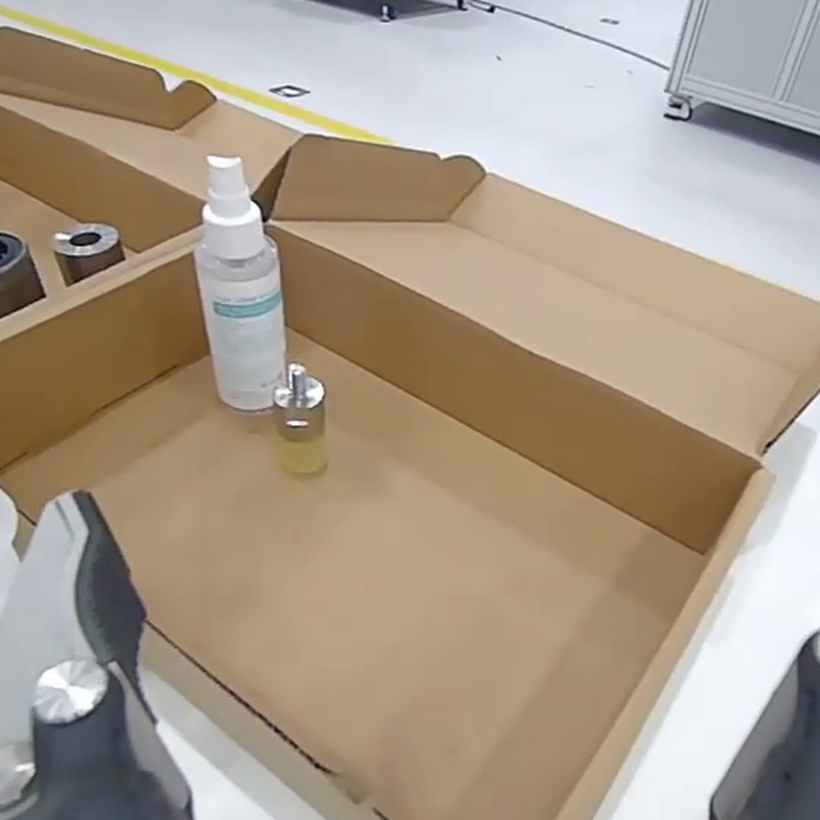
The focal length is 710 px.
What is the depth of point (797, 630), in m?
0.347
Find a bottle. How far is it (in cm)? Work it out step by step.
Pixel: (237, 264)
Opposite edges: (200, 289), (278, 279)
Size in the image = sqrt((278 - 200)^2 + (289 - 279)^2) = 79 px
Actual size ≈ 3.8 cm
Distance from the camera = focal length * actual size / size in the image = 710 * 3.8 / 79 = 34.2 cm
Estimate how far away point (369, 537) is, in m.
0.355
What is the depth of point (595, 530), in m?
0.371
